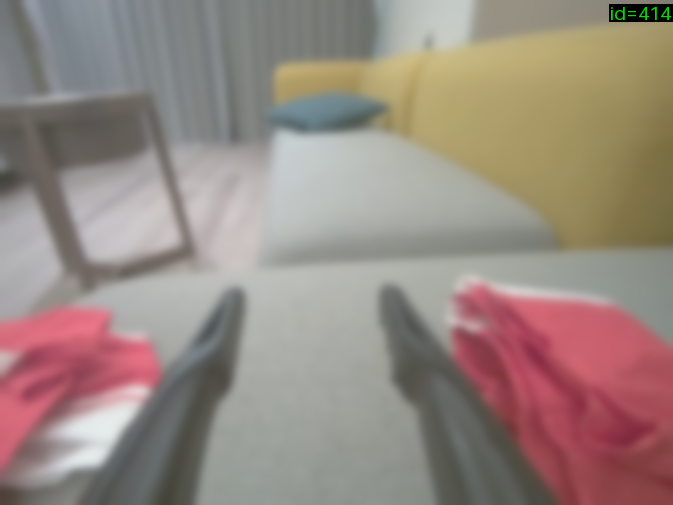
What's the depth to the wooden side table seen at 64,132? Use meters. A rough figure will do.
0.75
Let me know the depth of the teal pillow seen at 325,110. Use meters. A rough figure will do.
1.64
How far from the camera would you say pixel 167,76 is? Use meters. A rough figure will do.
3.26
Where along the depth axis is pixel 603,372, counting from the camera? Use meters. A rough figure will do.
0.20
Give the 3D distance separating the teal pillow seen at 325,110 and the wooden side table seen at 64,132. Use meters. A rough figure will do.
1.13
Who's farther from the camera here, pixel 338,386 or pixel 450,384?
pixel 338,386
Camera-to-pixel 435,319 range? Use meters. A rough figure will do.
0.33
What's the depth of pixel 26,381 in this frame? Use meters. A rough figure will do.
0.20
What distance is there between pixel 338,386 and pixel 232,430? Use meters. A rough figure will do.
0.08
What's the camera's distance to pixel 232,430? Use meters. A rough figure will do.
0.22
